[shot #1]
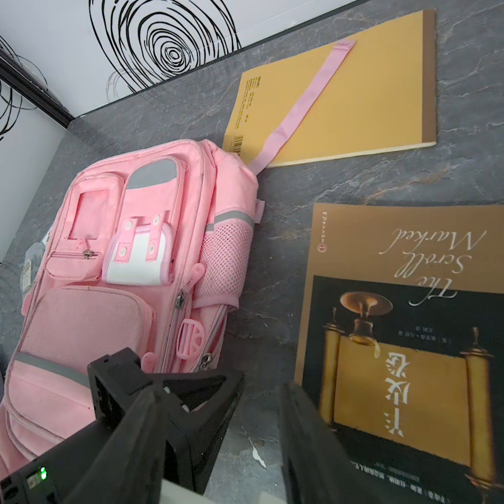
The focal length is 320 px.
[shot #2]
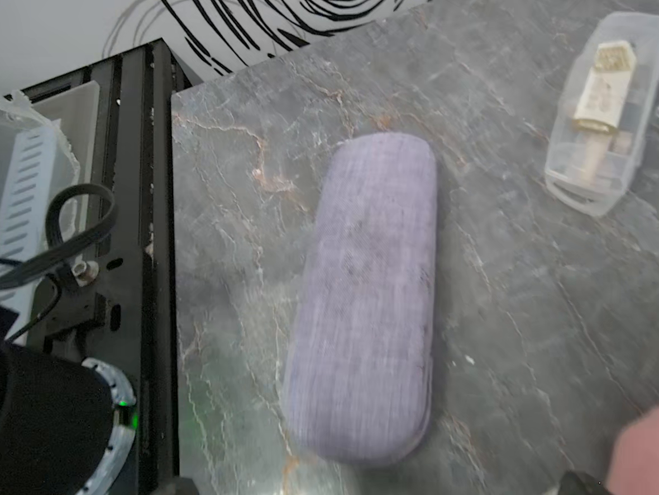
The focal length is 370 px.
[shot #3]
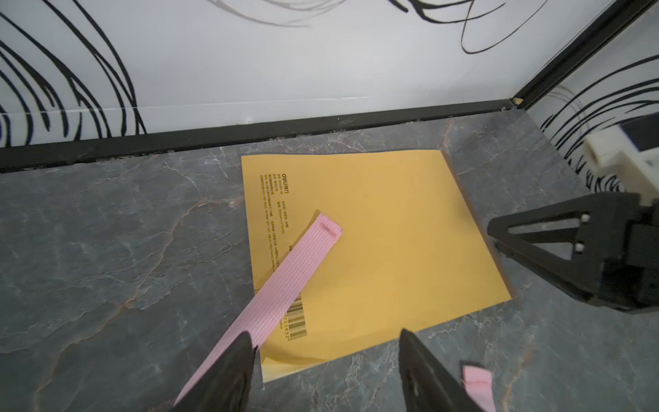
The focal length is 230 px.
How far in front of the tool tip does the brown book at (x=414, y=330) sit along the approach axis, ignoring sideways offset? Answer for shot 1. Approx. 109 mm
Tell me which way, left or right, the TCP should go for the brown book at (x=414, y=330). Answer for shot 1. Right
